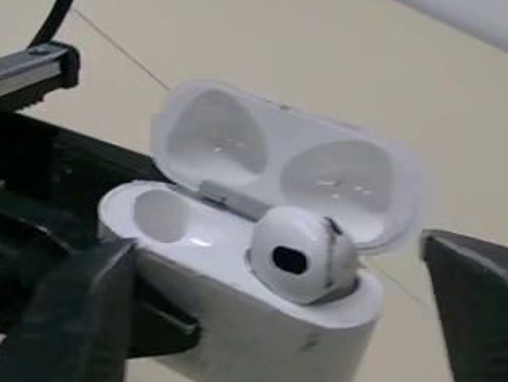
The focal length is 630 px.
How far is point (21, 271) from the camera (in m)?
0.101
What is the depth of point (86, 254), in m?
0.096
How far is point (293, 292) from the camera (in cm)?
9.5
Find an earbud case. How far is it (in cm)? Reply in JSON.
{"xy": [240, 154], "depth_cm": 11.9}
